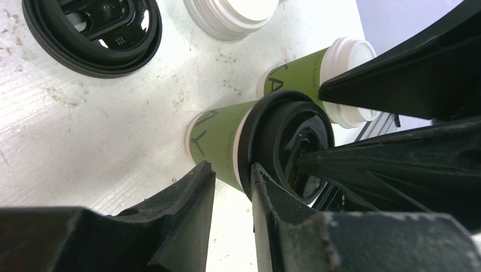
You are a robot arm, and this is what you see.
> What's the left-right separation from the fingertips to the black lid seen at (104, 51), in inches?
3.5 inches to the left
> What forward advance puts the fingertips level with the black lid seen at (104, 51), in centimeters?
7.0 centimeters
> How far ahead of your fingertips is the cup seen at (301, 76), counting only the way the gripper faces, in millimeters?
123 millimeters
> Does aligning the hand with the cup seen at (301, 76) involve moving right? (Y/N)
Y
